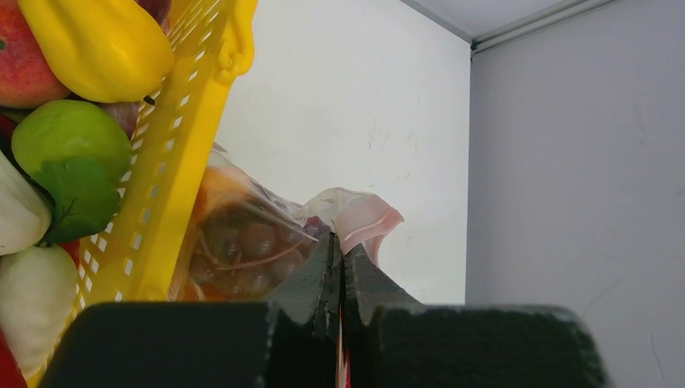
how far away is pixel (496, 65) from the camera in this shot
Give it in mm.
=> Around 789 millimeters
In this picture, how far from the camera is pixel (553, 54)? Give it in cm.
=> Around 69.5 centimeters
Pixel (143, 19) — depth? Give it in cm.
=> Around 24.6 centimeters
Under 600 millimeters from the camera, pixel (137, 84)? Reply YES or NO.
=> YES
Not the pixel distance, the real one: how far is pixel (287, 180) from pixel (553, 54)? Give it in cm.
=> Around 60.6 centimeters
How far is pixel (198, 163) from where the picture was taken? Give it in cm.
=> Around 19.7 centimeters
